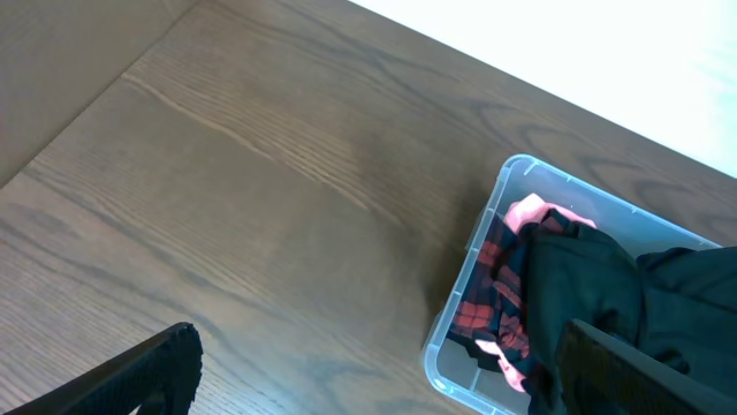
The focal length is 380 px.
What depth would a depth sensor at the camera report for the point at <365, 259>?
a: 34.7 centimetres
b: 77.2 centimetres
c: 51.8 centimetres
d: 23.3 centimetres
c
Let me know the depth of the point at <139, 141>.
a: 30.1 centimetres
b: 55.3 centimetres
b
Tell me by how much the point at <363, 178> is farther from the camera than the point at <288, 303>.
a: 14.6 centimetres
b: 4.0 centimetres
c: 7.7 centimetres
c
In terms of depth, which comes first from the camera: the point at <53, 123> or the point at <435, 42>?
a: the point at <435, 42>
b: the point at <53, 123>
b
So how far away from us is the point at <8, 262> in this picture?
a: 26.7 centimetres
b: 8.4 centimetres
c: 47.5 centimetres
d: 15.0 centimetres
c
